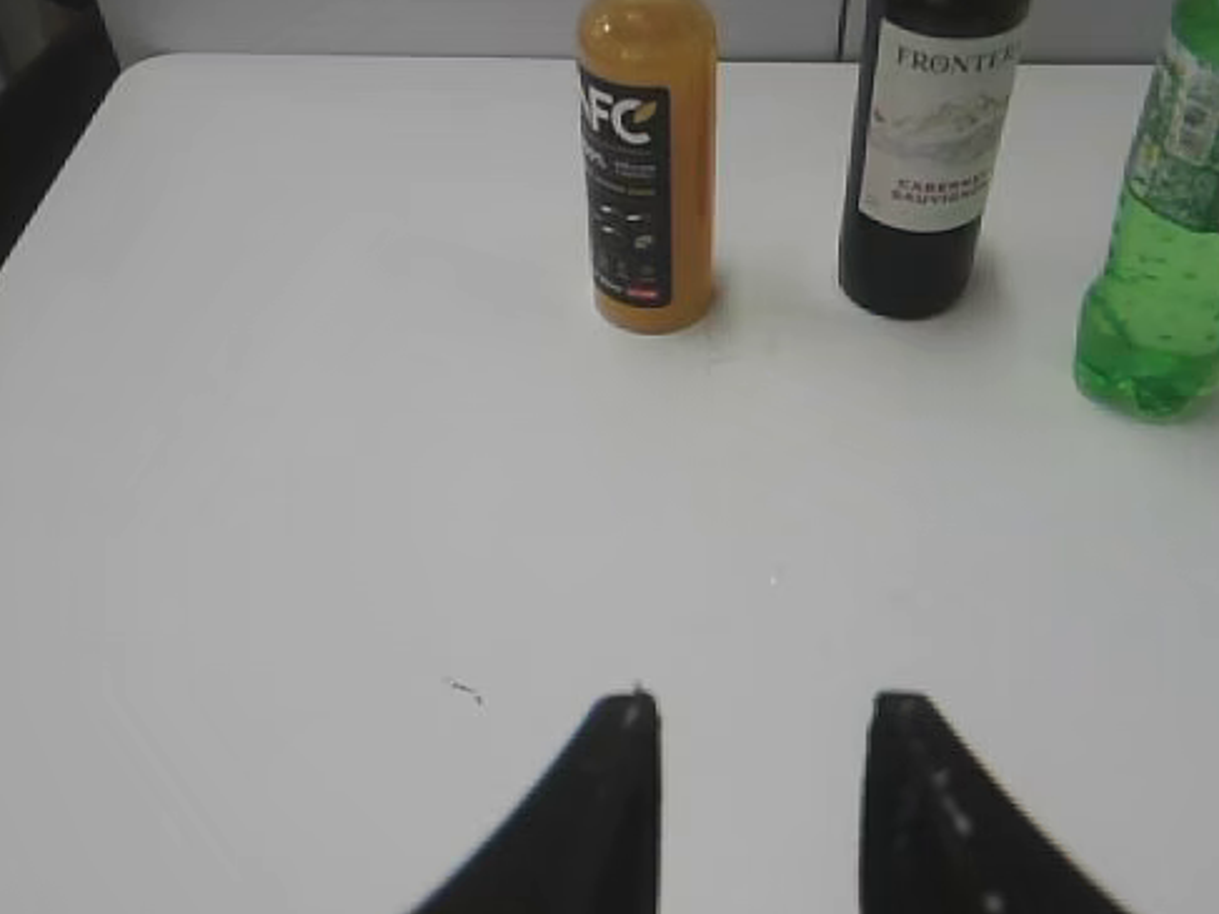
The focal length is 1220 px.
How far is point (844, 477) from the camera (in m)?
0.482
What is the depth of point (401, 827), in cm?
37.0
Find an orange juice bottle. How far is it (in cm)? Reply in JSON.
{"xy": [649, 56], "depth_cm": 44.2}
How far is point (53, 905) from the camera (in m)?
0.347
